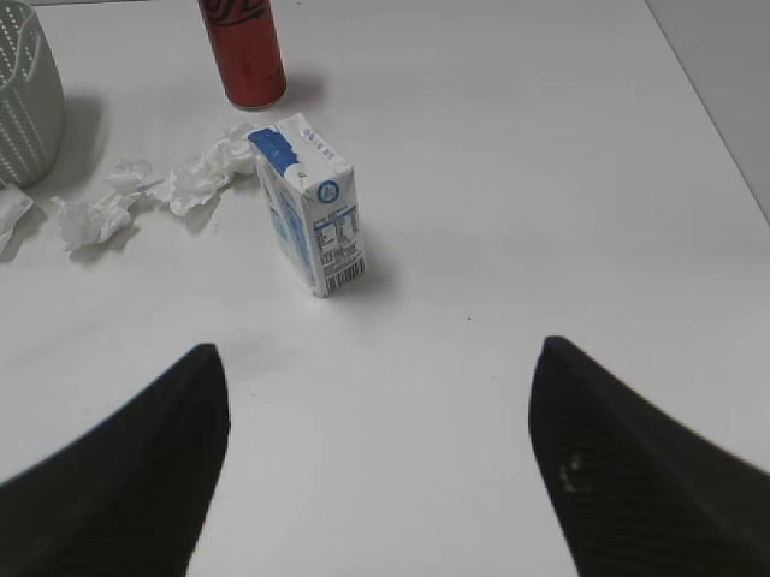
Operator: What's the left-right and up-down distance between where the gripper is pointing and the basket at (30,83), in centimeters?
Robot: Move 24.6 centimetres left and 1.6 centimetres up.
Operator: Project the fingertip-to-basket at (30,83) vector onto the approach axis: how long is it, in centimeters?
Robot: Around 35.1 centimetres to go.
